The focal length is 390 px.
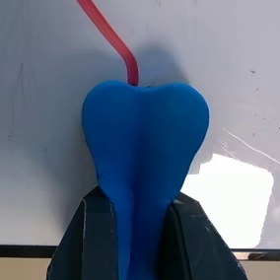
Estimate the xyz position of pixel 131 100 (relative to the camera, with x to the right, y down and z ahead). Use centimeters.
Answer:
(-0.2, -1.0, 10.4)

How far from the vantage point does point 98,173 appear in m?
0.108

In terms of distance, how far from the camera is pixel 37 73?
11.0 cm

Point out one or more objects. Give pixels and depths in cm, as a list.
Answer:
- blue eraser [144,138]: 10.6 cm

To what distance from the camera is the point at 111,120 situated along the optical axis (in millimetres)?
105

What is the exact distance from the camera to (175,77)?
0.386 feet

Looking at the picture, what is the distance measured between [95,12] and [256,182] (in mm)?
76

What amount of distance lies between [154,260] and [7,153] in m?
0.055

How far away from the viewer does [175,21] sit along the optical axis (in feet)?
0.365

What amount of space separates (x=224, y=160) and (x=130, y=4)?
0.057m

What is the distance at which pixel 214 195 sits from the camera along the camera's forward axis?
135mm

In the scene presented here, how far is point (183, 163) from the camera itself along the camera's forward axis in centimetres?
10.8

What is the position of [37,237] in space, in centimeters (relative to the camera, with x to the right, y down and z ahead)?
(-3.5, 3.3, 12.9)

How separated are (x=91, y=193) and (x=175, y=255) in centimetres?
2.9

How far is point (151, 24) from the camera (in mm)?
110
